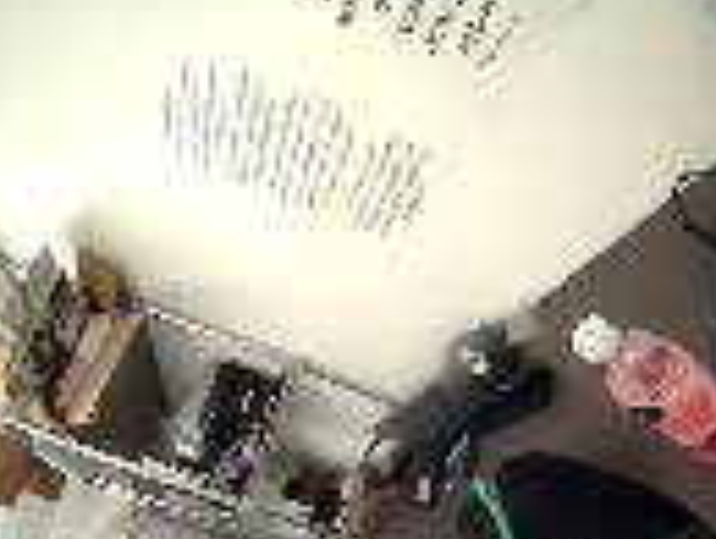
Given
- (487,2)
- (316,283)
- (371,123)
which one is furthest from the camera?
(316,283)

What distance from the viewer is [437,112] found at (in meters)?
0.509

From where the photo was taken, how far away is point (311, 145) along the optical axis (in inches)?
22.47

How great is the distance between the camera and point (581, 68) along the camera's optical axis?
0.422 metres

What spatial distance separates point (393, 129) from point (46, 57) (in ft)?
1.639

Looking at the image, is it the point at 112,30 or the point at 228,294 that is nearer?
the point at 112,30

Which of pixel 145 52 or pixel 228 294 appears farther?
pixel 228 294

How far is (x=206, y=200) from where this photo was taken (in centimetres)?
67.2

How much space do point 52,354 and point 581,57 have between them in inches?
46.16

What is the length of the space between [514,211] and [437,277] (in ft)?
0.592

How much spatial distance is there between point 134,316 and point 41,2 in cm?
71.3

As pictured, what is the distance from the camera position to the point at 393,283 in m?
0.752

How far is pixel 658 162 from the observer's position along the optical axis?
0.472m

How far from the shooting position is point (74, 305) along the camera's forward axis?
0.923 m

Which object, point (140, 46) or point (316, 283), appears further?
point (316, 283)

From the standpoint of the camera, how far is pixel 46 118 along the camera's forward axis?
564 mm

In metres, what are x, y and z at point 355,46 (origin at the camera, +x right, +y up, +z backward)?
(0.004, 0.252, -0.461)

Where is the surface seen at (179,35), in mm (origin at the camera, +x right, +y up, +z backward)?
(-206, 296, -465)

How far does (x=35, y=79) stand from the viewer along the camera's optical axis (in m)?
0.510

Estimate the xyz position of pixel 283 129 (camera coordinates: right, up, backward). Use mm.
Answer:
(-94, 189, -556)

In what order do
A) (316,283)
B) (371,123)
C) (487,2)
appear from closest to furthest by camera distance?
(487,2), (371,123), (316,283)

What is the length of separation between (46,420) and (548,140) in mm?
1215

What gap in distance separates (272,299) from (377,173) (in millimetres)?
371
